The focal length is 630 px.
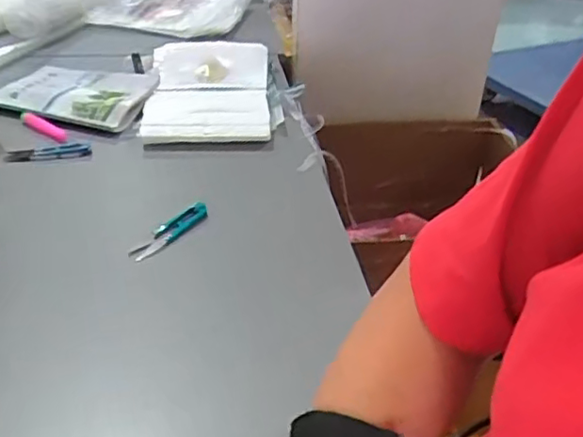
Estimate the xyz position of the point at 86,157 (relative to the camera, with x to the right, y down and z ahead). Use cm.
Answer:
(-25.3, -7.5, 77.2)

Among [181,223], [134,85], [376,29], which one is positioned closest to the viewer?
[181,223]

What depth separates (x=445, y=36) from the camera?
3.754 feet

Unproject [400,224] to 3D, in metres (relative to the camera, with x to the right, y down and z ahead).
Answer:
(0.201, 0.011, 1.165)

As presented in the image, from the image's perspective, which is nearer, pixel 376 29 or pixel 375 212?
pixel 376 29

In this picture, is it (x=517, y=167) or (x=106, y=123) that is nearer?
(x=517, y=167)

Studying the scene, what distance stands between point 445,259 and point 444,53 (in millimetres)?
887

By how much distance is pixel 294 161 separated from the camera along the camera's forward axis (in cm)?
79.6

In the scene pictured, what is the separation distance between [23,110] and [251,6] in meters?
0.622

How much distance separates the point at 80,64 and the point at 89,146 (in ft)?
0.875

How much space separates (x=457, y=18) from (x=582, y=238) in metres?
0.897

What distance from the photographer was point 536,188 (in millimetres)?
322

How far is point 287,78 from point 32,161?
50.2 cm

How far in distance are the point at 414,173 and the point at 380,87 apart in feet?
0.584

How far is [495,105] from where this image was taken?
2397 mm

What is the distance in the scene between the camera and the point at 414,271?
1.268 feet

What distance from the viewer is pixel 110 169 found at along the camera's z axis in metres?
0.776

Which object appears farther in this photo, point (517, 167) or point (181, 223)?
point (181, 223)

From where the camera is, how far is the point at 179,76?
36.87 inches

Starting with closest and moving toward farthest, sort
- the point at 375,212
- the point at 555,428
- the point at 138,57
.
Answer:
the point at 555,428 < the point at 138,57 < the point at 375,212

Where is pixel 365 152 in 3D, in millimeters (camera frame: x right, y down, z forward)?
(132, -118, 1128)

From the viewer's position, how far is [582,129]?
12.03 inches

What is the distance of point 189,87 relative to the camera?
0.914m
